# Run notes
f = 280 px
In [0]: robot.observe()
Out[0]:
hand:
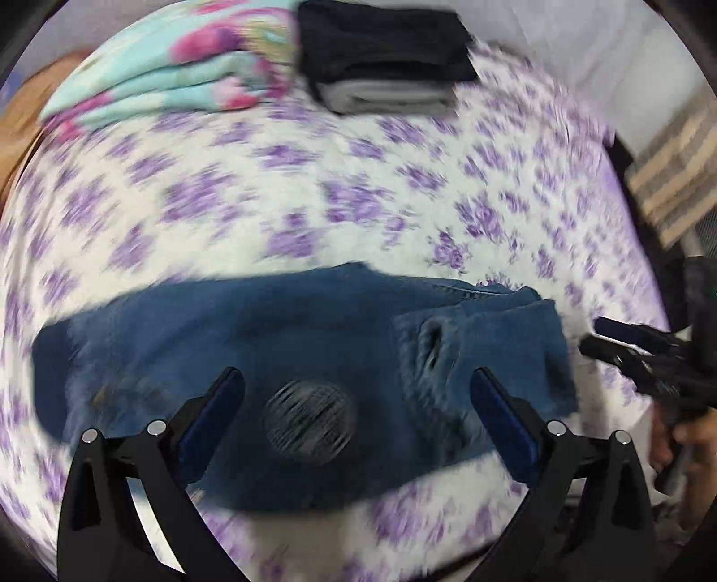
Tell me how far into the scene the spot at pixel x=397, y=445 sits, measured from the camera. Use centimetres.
~16 cm.

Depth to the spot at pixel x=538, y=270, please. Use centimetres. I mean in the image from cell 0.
~29 cm.

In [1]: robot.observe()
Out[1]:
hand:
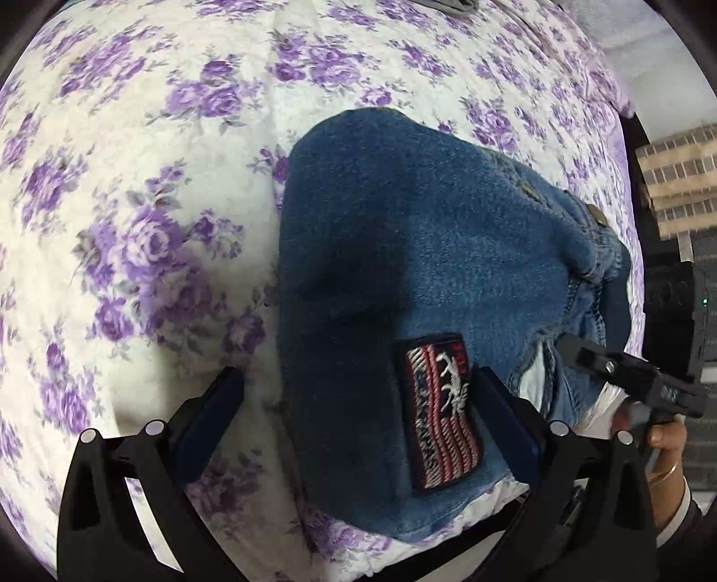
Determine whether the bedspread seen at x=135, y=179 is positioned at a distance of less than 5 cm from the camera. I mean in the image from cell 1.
No.

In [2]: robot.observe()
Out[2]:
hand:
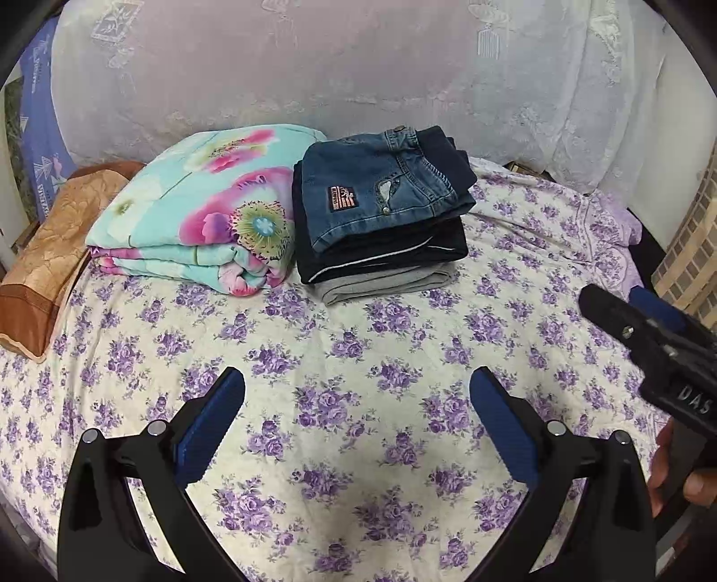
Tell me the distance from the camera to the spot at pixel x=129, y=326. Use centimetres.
~32 cm.

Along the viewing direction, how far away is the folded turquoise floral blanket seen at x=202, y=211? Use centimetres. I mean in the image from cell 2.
~34 cm.

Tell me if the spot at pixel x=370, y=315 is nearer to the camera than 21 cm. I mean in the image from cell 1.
Yes.

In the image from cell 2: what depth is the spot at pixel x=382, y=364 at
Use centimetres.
~35 cm.

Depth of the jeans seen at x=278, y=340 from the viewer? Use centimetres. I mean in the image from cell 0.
~16 cm.

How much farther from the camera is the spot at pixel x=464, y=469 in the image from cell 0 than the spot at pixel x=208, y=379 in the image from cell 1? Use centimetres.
10 cm.

